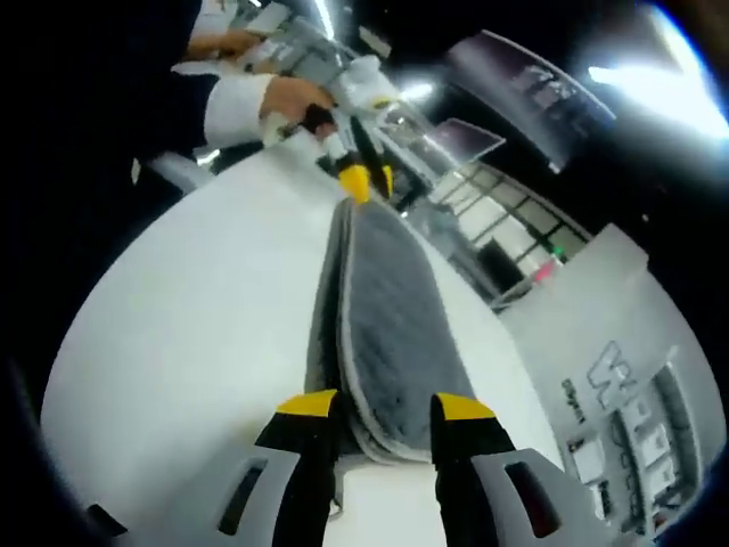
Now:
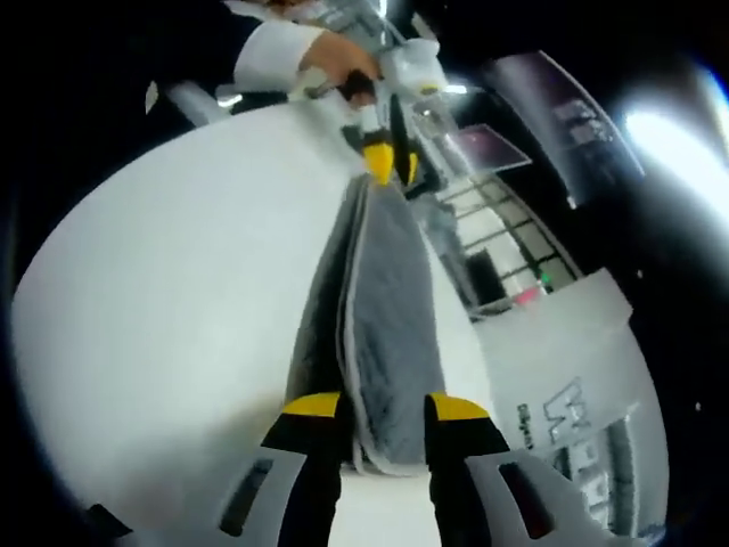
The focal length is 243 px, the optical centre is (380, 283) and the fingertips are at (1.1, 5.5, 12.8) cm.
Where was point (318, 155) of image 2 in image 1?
[294, 190]
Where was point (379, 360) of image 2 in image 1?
[384, 358]
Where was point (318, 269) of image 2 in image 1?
[318, 291]
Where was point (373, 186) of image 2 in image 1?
[355, 206]
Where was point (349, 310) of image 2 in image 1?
[344, 320]
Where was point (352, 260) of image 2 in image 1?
[344, 276]
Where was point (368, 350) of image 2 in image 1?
[370, 351]
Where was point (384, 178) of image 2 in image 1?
[363, 196]
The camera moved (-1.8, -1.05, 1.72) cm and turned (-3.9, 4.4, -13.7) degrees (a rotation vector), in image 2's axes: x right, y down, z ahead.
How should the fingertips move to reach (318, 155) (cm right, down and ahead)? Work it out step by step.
In image 1: (294, 190)
Lens distortion: too large to triangulate
Estimated depth ≈ 24.1 cm
Right of the camera ≈ -7.0 cm
Down from the camera ≈ -14.5 cm
From the fingertips = (right, down, depth) − fingertips = (-7.0, -14.5, 24.1) − (1.1, 5.5, 12.8) = (-8.1, -20.0, 11.3) cm
Between the fingers? no
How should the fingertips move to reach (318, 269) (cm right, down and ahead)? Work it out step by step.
In image 1: (318, 291)
Lens distortion: small
With the camera's turn undone = (318, 291) rotated by (3.9, -4.4, 13.7) degrees = (300, 257)
Disparity in x = 300 − 318 = -18 px
Pixels from centre = 300 − 380 = -80 px
Depth = (focal length × move right − pixels from centre × move ahead) ÷ disparity = (243 × (-1.8) − (-80) × 1.72) ÷ (-18) = (-437.4 − (-137.6)) ÷ (-18) = -299.8 ÷ (-18) = 16.7 cm
Right of the camera = (x − centre x) × depth ÷ focal length = (318 − 380) × 16.7 ÷ 243 = -4.3 cm
Down from the camera = (y − centre y) × depth ÷ focal length = (269 − 283) × 16.7 ÷ 243 = -1.0 cm
From the fingertips = (right, down, depth) − fingertips = (-4.3, -1.0, 16.7) − (1.1, 5.5, 12.8) = (-5.4, -6.5, 3.9) cm
Between the fingers? no
